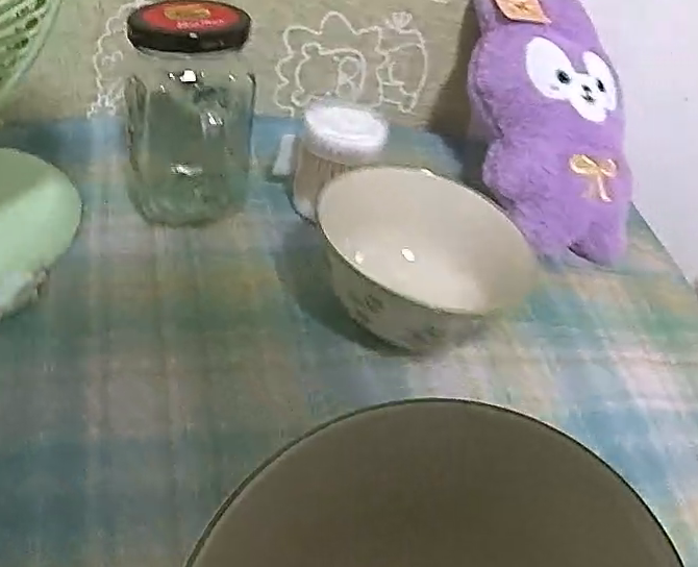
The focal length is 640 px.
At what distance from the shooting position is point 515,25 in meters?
0.46

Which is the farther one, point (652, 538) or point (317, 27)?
point (317, 27)

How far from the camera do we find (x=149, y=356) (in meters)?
0.33

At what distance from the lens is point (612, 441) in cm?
36.5

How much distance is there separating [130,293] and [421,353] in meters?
0.17

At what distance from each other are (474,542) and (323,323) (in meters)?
0.24

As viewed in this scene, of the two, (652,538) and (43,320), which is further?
(43,320)

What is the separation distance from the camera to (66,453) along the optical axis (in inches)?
10.91

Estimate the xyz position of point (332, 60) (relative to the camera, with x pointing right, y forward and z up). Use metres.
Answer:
(-0.005, 0.510, 0.185)

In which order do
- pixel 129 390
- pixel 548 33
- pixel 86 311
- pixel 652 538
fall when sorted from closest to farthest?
1. pixel 652 538
2. pixel 129 390
3. pixel 86 311
4. pixel 548 33

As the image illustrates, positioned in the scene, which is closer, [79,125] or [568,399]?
[568,399]

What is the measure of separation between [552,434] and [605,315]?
34.6cm

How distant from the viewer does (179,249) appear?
1.318 feet

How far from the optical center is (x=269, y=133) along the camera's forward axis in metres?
0.51

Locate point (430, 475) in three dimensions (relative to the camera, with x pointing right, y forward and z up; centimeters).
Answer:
(1.9, 14.1, -4.2)

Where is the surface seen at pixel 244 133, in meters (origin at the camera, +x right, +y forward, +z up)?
(-0.060, 0.392, 0.095)

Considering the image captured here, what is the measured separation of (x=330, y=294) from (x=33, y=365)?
0.594 feet

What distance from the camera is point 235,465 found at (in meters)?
0.29

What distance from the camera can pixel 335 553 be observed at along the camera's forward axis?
132 mm

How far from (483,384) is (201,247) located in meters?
0.19

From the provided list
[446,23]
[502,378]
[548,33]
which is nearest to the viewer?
[502,378]

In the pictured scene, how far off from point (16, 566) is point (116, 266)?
201mm

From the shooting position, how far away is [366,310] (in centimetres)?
32.9
